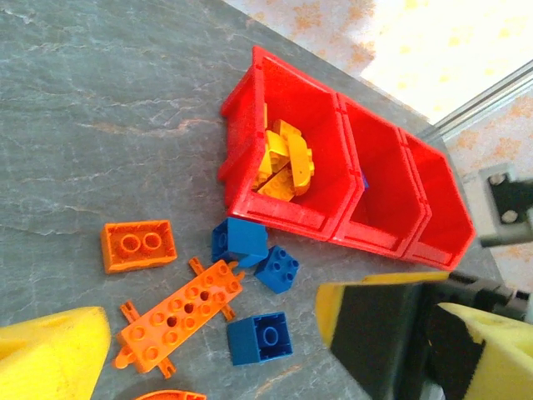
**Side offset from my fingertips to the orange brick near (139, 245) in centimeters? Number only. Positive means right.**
-9.3

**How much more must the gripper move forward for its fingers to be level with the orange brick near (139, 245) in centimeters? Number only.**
13.0

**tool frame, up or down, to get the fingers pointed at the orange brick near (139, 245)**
down

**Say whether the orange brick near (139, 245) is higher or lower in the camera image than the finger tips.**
higher

